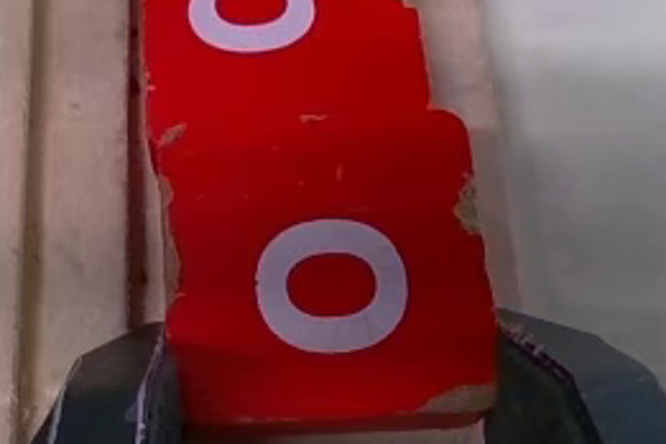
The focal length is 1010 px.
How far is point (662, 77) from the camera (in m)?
0.126
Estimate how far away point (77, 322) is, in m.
0.106
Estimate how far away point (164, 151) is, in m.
0.098
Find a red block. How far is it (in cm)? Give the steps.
Position in the image: (274, 16)
Edge pixels: (142, 34), (408, 1)
Apparent span = √((408 − 142)² + (34 − 1)²) = 268 px
Real span ≈ 2.9 cm
Depth = focal length × real span ÷ apparent span = 1010 × 2.9 ÷ 268 = 10.9 cm
